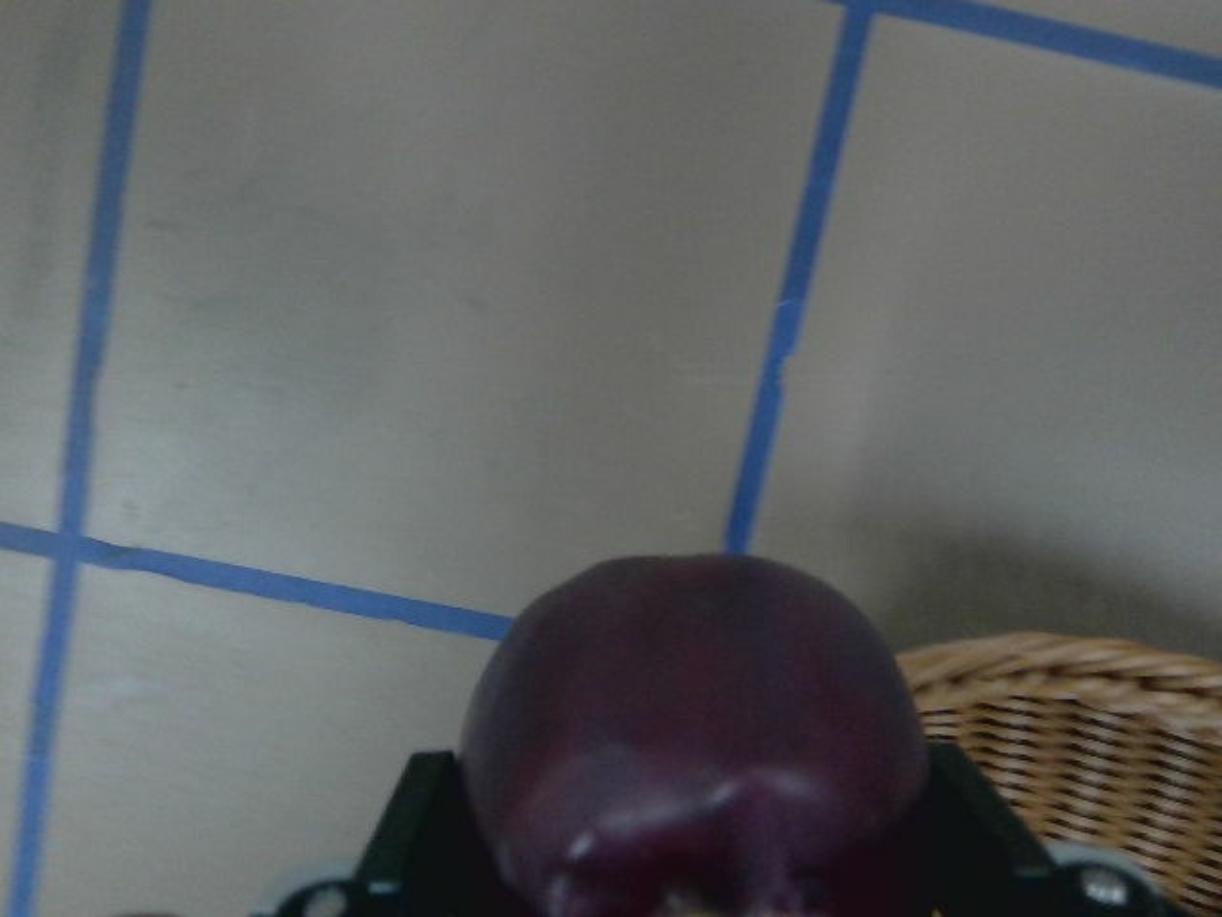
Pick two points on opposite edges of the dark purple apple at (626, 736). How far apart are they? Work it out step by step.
Actual size ~ 7.6 cm
Edge pixels: (464, 736), (923, 736)
Apparent size = 923 - 464 = 459 px
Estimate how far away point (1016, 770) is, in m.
0.32
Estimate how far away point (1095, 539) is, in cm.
32.3
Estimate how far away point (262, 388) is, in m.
0.31
